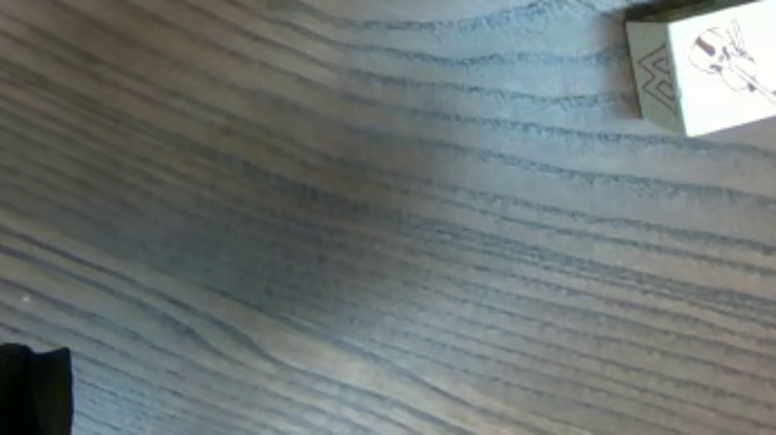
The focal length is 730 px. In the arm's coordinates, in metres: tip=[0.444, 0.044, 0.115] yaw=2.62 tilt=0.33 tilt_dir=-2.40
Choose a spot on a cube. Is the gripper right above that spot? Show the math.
Cube: at (707, 48)
Spot straight below the gripper: (358, 189)
Offset right in the picture ≈ 0.088 m
Offset up in the picture ≈ 0.043 m
Picture right, in the arm's axes = (cos(yaw), sin(yaw)) = (cos(2.62), sin(2.62)) = (-0.867, 0.498)
Picture up, in the arm's axes = (-sin(yaw), cos(yaw)) = (-0.498, -0.867)
Move = offset right × picture right + offset up × picture up = 0.088 × (-0.867, 0.498) + 0.043 × (-0.498, -0.867) = (-0.098, 0.007) m
New position = tip + move = (0.444, 0.044) + (-0.098, 0.007) = (0.346, 0.051) m
Length of the move = √((-0.098)² + 0.007²) = 0.098 m
Lined up (within 0.02 m)? 0.098 ≥ 0.02, so no
